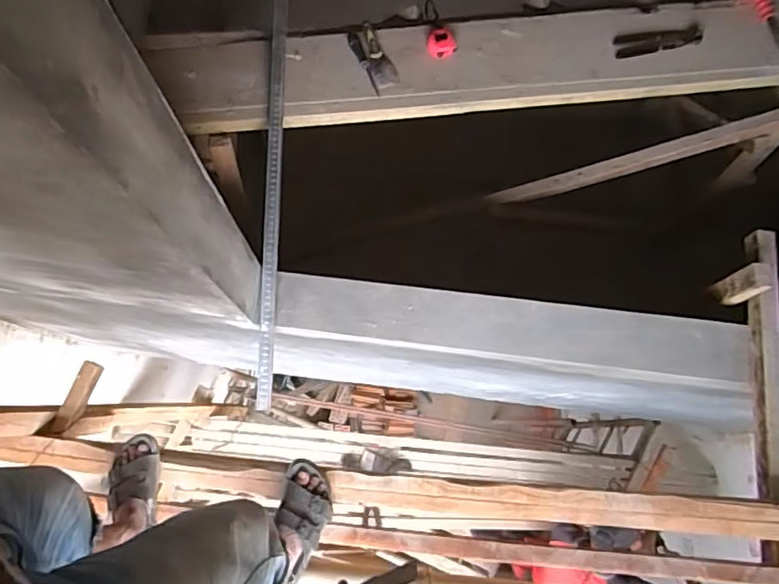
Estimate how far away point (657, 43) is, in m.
1.507
